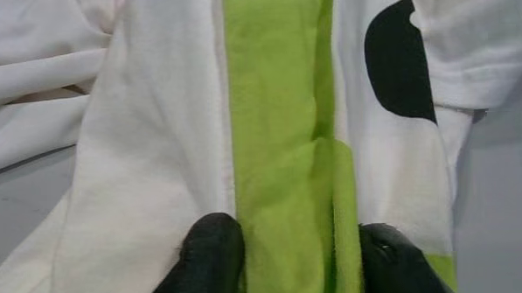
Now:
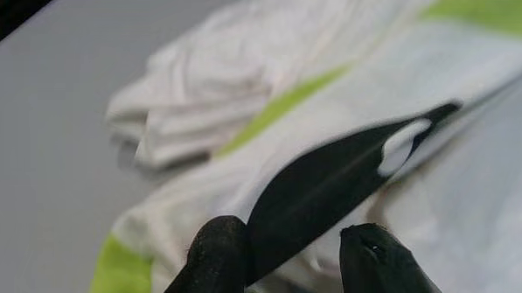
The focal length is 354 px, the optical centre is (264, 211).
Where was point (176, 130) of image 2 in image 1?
out of view
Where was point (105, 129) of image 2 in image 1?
out of view
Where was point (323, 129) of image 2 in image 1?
out of view
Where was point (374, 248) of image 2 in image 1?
on the gripper
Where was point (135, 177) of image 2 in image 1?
out of view
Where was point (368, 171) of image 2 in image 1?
moved
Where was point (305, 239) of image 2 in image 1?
moved
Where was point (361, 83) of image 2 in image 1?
out of view
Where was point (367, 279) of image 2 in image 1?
on the gripper
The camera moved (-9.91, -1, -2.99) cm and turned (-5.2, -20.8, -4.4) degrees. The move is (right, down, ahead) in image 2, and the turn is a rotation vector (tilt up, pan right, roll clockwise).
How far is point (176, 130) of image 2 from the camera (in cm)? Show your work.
In image 1: out of view, so can't triangulate
Depth ≈ 22.6 cm
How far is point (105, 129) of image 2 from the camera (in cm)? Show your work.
In image 1: out of view, so can't triangulate
Depth ≈ 27.3 cm
